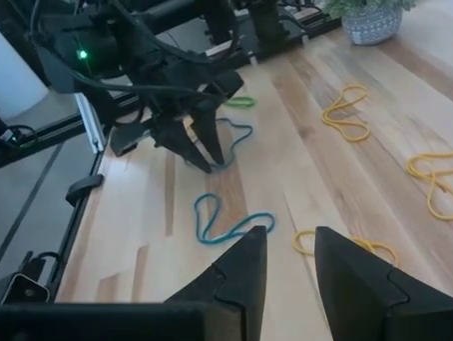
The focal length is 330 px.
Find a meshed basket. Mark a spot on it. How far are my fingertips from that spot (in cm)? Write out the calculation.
Where the fingertips would meet: at (292, 238), depth: about 10.9 cm
Meshed basket: at (371, 25), depth: about 49.9 cm
Forward = object depth - fingertip depth = 49.9 - 10.9 = 39.0 cm
Right of the fingertips: about 16.0 cm
Down from the fingertips: about -26.1 cm
Distance = sqrt(forward^2 + right^2 + down^2) = sqrt(39.0^2 + 16.0^2 + (-26.1)^2) = 49.6 cm
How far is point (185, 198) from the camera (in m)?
0.406
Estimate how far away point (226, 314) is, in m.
0.043
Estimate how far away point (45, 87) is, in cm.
375.6
